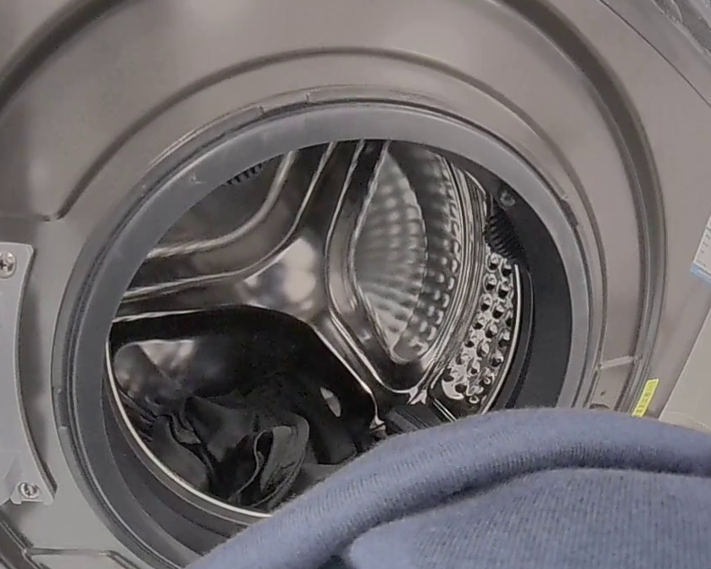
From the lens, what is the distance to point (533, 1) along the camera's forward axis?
0.191 meters

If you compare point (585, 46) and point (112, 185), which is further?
point (585, 46)

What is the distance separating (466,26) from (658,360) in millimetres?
284

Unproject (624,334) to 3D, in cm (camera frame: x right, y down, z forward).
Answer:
(19.7, 3.0, 28.5)

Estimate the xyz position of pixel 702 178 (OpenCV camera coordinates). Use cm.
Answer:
(24.0, -8.9, 25.8)

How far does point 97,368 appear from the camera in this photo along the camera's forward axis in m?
0.180

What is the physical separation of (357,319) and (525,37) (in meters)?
0.382

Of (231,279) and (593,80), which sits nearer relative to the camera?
(593,80)

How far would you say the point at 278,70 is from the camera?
0.583 feet

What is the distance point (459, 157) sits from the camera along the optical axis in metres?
0.209

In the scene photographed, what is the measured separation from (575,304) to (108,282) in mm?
252

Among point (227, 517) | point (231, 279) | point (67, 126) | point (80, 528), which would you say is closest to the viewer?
point (67, 126)

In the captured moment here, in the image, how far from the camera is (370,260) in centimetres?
52.6

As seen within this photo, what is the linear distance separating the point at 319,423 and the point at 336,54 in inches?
12.90

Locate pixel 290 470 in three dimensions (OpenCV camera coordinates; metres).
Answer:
(-0.058, 0.151, 0.343)

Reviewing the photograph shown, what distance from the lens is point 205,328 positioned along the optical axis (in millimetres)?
481

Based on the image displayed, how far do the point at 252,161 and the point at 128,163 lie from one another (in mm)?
49

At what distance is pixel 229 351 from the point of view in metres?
0.497

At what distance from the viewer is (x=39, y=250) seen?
0.539 ft

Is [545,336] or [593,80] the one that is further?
[545,336]

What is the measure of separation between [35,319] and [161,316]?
304mm

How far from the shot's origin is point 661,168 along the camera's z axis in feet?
0.801

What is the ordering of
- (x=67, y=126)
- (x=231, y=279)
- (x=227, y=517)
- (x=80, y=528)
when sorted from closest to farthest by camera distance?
(x=67, y=126)
(x=80, y=528)
(x=227, y=517)
(x=231, y=279)
